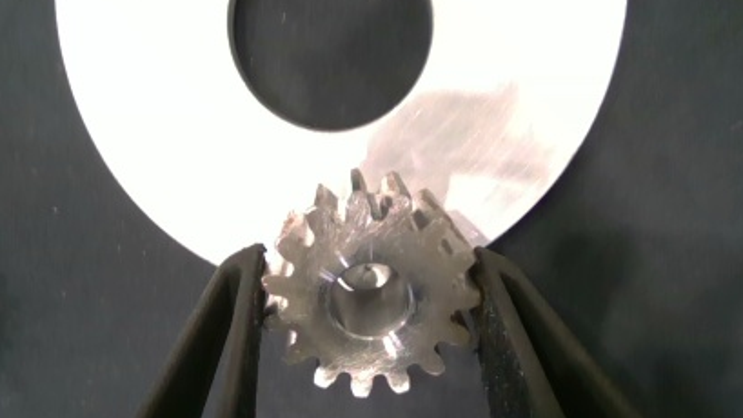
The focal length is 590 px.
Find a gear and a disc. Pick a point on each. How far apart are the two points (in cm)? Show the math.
Gear: at (371, 288), depth: about 11.6 cm
Disc: at (217, 166), depth: about 15.6 cm
Difference in the image plane: about 4.9 cm
Depth difference = 15.6 - 11.6 = 4.0 cm
Total distance = sqrt(difference in the image plane^2 + depth difference^2) = sqrt(4.9^2 + 4.0^2) = 6.3 cm
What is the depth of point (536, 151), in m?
0.150
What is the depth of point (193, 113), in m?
0.153
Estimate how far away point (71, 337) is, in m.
0.184
